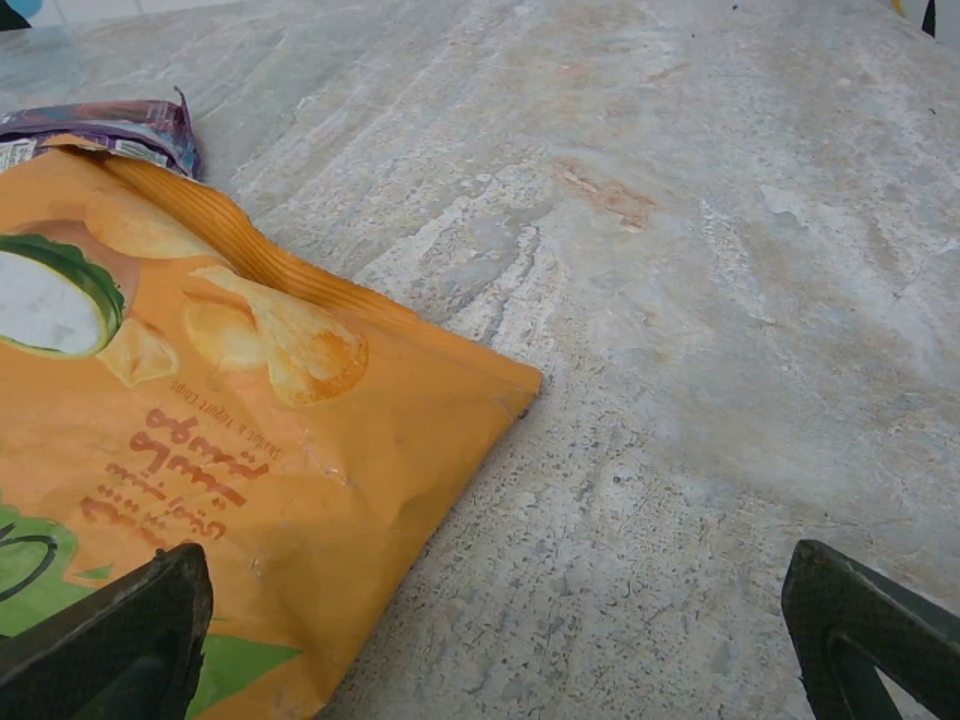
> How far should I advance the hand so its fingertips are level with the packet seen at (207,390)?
0.03 metres.
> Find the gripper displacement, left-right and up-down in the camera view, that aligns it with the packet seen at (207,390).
Left 0.06 metres; up 0.02 metres.
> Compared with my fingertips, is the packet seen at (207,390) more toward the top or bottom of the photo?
Top.
